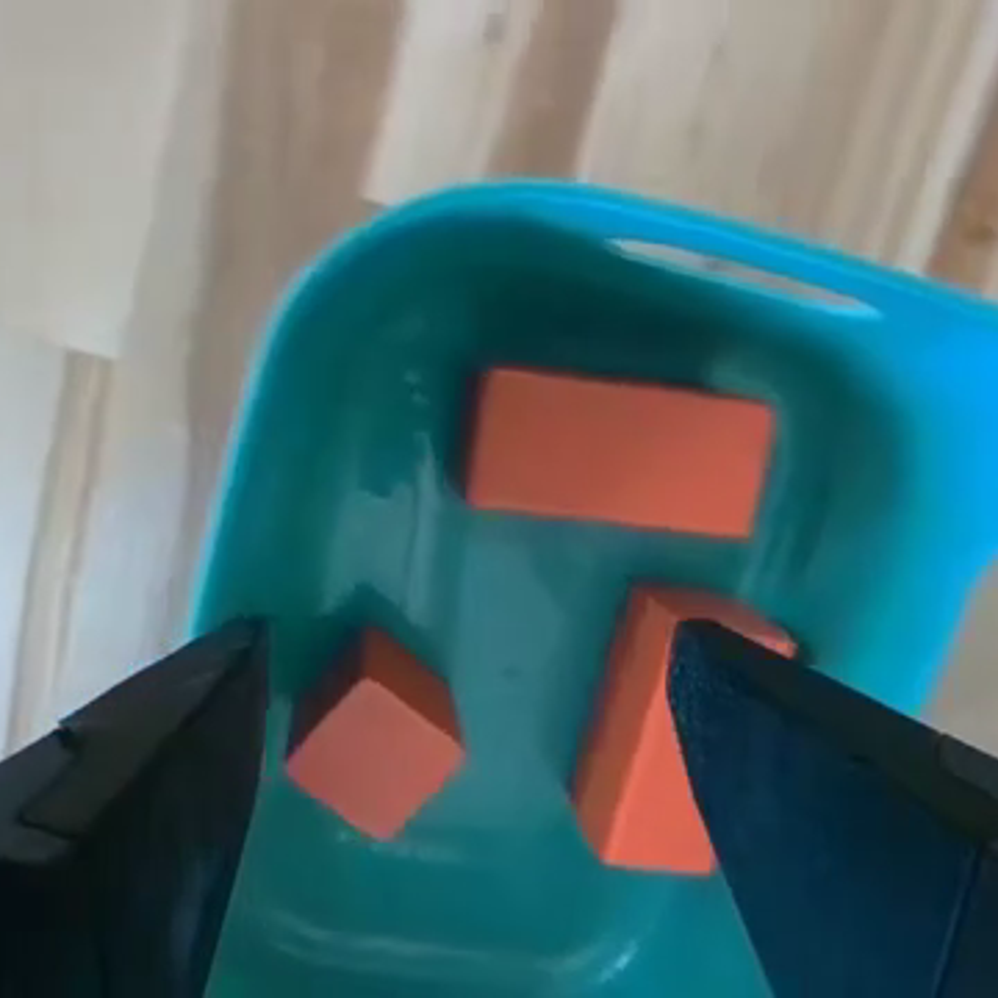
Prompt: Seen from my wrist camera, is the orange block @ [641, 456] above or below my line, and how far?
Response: Up by 0.3 centimetres.

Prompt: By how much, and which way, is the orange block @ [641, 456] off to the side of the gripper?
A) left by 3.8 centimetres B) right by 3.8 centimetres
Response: B) right by 3.8 centimetres

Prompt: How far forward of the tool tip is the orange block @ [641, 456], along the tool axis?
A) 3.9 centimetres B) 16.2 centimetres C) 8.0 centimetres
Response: C) 8.0 centimetres

